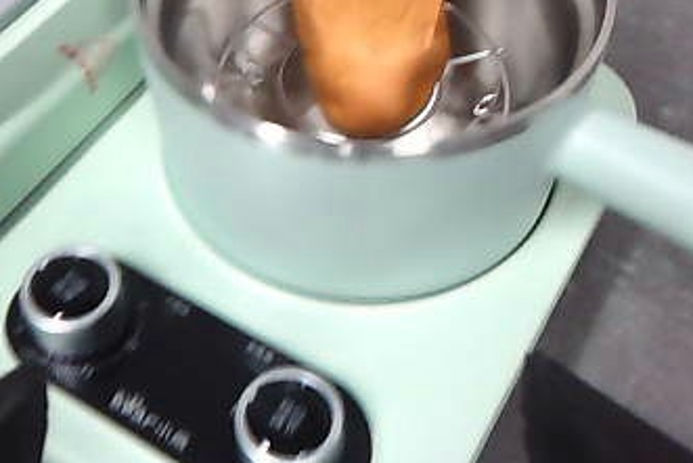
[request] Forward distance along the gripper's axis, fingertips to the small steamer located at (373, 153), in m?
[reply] 0.143
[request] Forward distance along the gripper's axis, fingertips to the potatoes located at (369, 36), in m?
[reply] 0.193
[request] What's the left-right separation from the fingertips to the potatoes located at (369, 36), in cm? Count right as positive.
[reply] 2.7
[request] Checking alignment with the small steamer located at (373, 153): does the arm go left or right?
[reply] right
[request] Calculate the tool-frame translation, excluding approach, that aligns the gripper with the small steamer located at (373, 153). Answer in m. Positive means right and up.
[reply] [0.025, -0.021]
